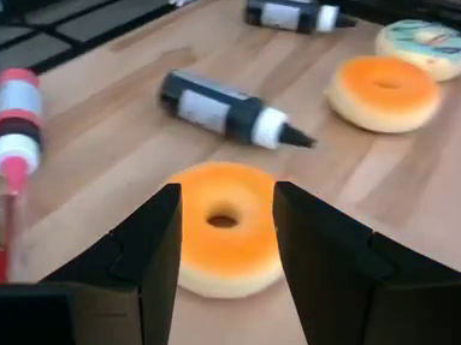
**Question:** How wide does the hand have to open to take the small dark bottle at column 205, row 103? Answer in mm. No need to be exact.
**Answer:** 31 mm.

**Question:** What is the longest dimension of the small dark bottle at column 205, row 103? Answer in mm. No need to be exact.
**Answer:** 118 mm.

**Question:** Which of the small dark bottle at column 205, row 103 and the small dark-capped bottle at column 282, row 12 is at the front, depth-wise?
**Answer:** The small dark bottle.

